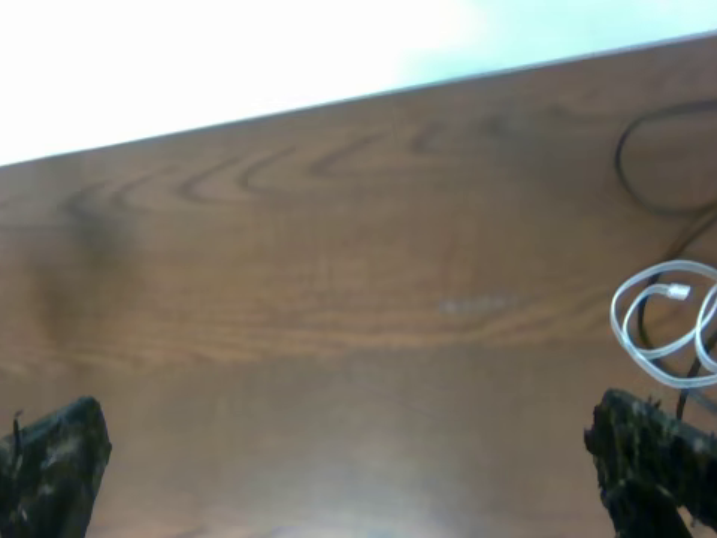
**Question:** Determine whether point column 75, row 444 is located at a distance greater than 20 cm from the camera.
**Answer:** No.

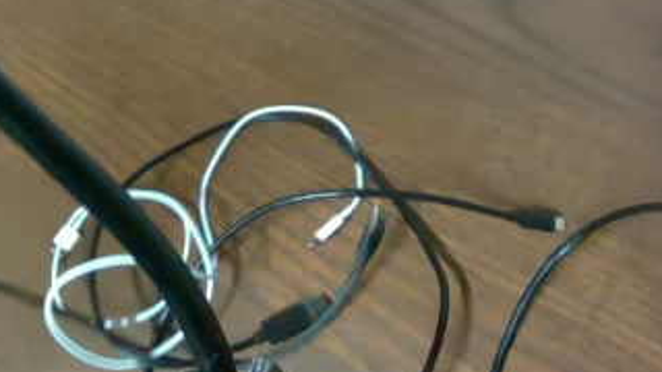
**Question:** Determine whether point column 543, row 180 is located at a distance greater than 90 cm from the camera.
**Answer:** No.

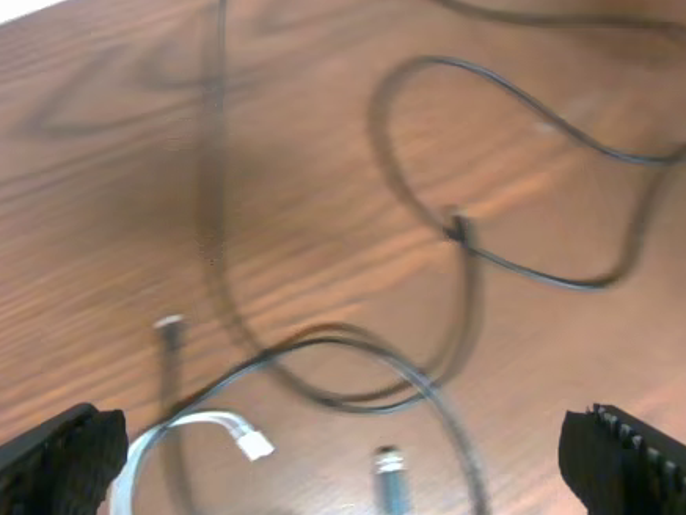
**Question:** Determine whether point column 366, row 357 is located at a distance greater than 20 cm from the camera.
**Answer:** Yes.

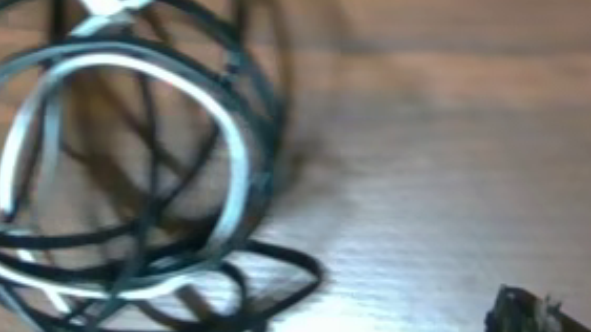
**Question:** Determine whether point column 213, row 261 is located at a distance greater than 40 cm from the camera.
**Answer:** No.

